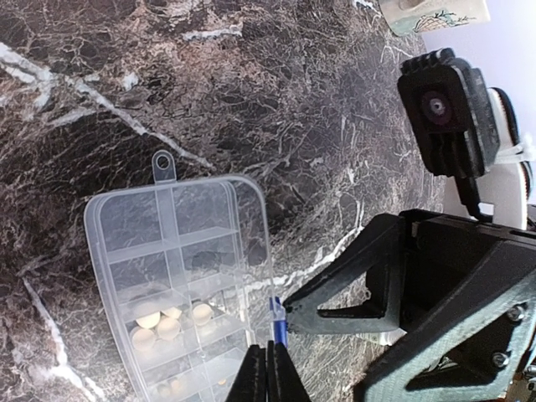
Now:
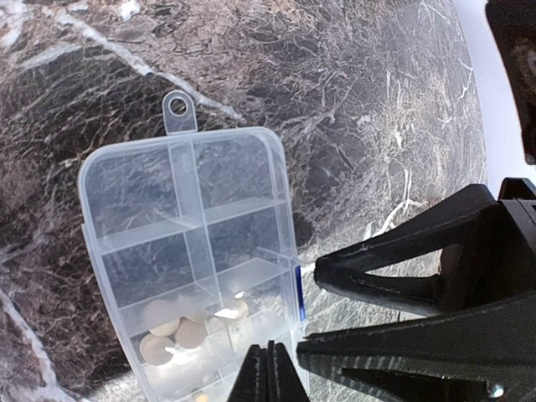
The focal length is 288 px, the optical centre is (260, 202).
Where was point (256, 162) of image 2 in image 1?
[222, 200]
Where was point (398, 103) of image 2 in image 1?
[352, 144]
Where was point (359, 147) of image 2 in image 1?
[311, 185]
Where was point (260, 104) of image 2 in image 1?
[227, 154]
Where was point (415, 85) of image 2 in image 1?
[372, 125]
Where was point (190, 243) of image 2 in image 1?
[169, 259]
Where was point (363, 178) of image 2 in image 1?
[315, 210]
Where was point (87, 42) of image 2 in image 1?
[99, 108]
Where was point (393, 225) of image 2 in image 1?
[344, 249]
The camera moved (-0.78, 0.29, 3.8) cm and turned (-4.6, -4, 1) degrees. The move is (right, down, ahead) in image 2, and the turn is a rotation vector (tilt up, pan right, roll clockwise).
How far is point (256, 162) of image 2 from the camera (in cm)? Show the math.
In image 1: (222, 200)
Lens distortion: small
With the camera's turn undone = (222, 200) rotated by (4.6, 4, -1) degrees = (242, 177)
Disparity in y = 177 - 162 = 15 px
Pixels from centre = 177 - 202 = -25 px
Depth = (focal length * move down - pixels from centre * move ahead) / disparity = (288 * 0.29 - (-25) * 3.8) / 15 = (83.52 - (-95)) / 15 = 178.52 / 15 = 11.9 cm
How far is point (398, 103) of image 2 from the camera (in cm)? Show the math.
In image 1: (352, 144)
Lens distortion: too large to triangulate
Estimated depth ≈ 18.7 cm
